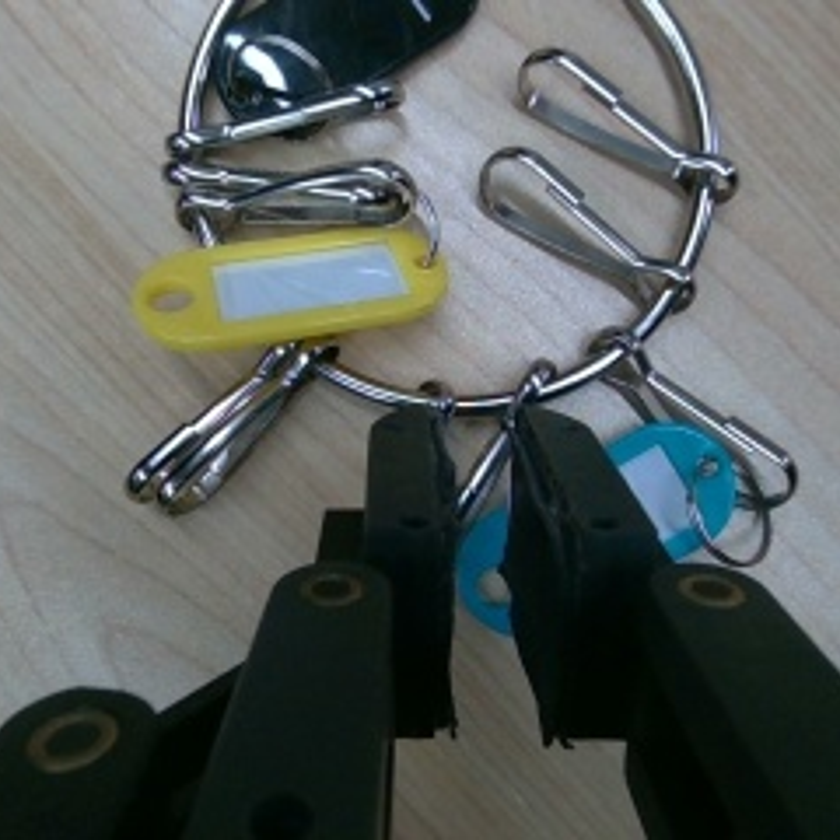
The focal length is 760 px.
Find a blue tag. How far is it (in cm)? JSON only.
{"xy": [670, 460], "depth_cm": 12.1}
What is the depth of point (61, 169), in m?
0.127
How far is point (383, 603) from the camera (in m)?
0.068
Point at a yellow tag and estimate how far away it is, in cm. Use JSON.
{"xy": [334, 281], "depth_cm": 11.6}
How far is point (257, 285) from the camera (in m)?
0.114
